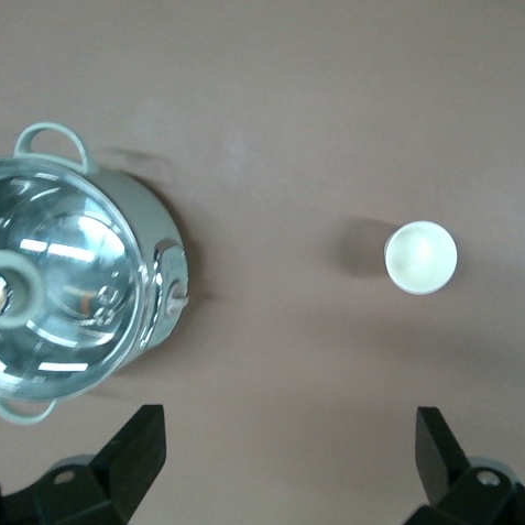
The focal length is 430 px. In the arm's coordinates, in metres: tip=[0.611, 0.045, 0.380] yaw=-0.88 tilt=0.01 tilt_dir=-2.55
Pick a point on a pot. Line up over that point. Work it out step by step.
Pot: at (75, 277)
Spot straight below the gripper: (309, 288)
Offset right in the picture ≈ -0.271 m
Offset up in the picture ≈ 0.024 m
Picture right, in the arm's axes = (cos(yaw), sin(yaw)) = (cos(-0.88), sin(-0.88)) = (0.637, -0.771)
Picture up, in the arm's axes = (-sin(yaw), cos(yaw)) = (0.771, 0.637)
Move = offset right × picture right + offset up × picture up = -0.271 × (0.637, -0.771) + 0.024 × (0.771, 0.637) = (-0.154, 0.224) m
Target = tip + move = (0.611, 0.045) + (-0.154, 0.224) = (0.457, 0.269) m
Distance to move = √((-0.154)² + 0.224²) = 0.272 m
Lined up before the move (within 0.02 m)? 0.272 ≥ 0.02, so no
